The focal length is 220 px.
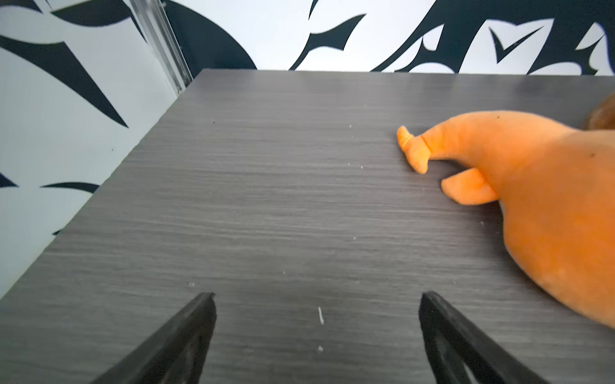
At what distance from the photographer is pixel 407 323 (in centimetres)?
14.5

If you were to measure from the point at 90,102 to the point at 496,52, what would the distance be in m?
0.639

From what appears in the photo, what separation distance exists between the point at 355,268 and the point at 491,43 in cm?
45.7

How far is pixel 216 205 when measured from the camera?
0.697 feet

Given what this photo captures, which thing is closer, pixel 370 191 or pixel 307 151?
pixel 370 191

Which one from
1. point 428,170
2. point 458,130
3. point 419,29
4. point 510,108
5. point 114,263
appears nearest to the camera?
point 114,263

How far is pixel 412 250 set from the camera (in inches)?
7.01

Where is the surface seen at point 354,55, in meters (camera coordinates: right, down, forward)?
(0.076, -0.223, 0.397)

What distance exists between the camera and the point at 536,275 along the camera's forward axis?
0.460 ft

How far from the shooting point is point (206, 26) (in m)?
0.378

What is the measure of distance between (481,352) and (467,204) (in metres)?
0.176

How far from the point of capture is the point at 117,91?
1.009ft

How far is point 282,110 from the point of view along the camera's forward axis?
327 millimetres

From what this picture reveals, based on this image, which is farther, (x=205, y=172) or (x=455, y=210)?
(x=205, y=172)

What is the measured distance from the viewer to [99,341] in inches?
5.63

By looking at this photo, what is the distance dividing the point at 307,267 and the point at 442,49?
43.2cm

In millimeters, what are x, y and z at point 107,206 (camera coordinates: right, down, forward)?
(-214, 21, 223)

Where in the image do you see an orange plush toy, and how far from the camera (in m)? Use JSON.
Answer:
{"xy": [532, 199], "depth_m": 0.150}
